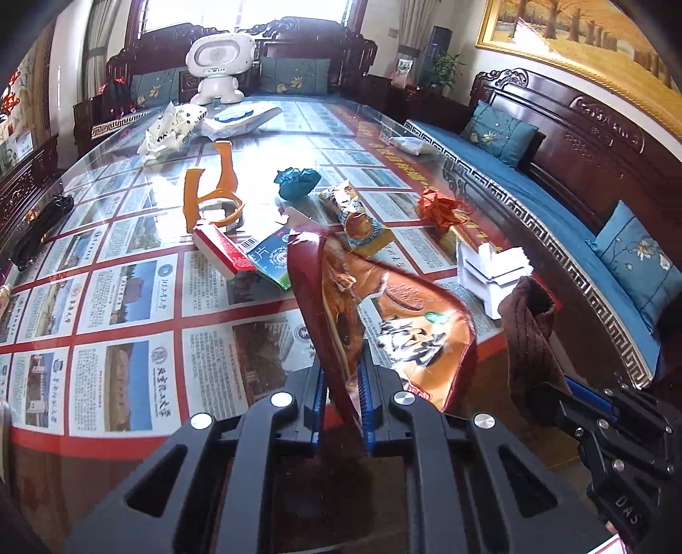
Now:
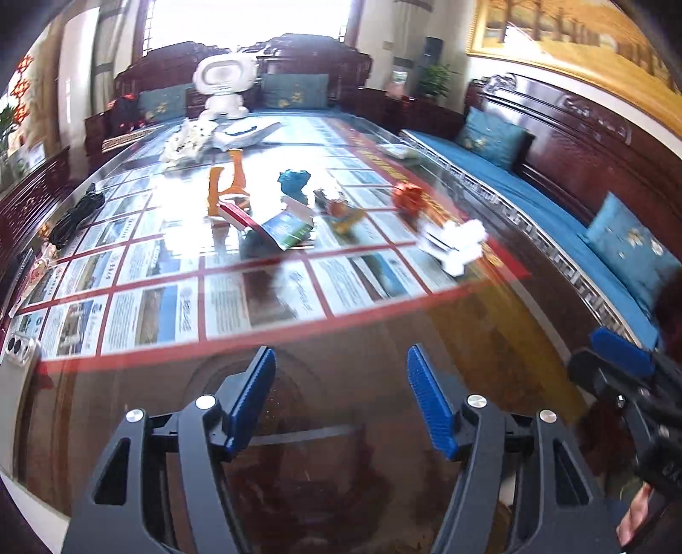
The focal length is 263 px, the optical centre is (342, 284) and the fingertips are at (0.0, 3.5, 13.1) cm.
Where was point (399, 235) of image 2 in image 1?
[431, 264]
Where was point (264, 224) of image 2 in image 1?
[258, 248]
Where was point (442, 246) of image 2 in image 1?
[482, 279]
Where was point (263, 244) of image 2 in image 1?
[258, 280]
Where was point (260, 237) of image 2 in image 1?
[251, 271]
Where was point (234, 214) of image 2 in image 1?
[209, 242]
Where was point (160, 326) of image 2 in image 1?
[131, 405]
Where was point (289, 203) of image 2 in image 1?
[291, 215]
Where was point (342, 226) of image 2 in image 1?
[363, 252]
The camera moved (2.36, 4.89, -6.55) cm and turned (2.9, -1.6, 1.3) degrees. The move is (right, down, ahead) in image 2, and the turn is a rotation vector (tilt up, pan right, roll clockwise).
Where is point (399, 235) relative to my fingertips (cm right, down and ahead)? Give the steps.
Same point in image 1: (431, 264)
Lens distortion: small
Without the rotation = (431, 264) rotated by (-2.9, 1.6, -1.3) degrees = (439, 275)
Disparity in x = 439 − 399 = 40 px
Pixels from centre = 439 − 342 = 97 px
Depth = (focal length × move right − pixels from centre × move ahead) / disparity = (263 × 2.36 − 97 × (-6.55)) / 40 = (620.68 − (-635.35)) / 40 = 1256.03 / 40 = 31.4 cm
Right of the camera ≈ 7.1 cm
Down from the camera ≈ -6.0 cm
From the fingertips = (right, down, depth) − fingertips = (7.1, -6.0, 31.4) − (0.0, 3.5, 13.1) = (7.1, -9.5, 18.3) cm
Between the fingers? no
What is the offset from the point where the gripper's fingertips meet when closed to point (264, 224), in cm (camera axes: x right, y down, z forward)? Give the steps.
Same point in image 1: (258, 248)
Lens distortion: small
Without the rotation = (258, 248) rotated by (-2.9, 1.6, -1.3) degrees = (266, 264)
Disparity in y = 264 − 224 = 40 px
Pixels from centre = 264 − 284 = -20 px
Depth = (focal length × move down − pixels from centre × move ahead) / disparity = (263 × 4.89 − (-20) × (-6.55)) / 40 = (1286.07 − 131) / 40 = 1155.07 / 40 = 28.9 cm
Right of the camera ≈ -9.1 cm
Down from the camera ≈ -6.9 cm
From the fingertips = (right, down, depth) − fingertips = (-9.1, -6.9, 28.9) − (0.0, 3.5, 13.1) = (-9.1, -10.4, 15.8) cm
Between the fingers? no
